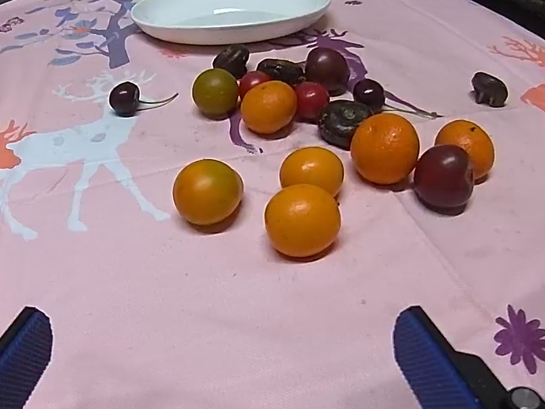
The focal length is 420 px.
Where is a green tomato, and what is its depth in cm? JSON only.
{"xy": [216, 93], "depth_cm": 31.6}
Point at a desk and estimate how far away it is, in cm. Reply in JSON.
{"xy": [160, 360], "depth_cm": 17.4}
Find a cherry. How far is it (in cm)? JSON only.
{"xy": [124, 97], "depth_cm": 33.9}
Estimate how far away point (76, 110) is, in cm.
36.1
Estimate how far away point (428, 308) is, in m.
0.172
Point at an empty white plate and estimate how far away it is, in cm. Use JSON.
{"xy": [231, 9], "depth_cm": 54.1}
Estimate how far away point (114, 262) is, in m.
0.223
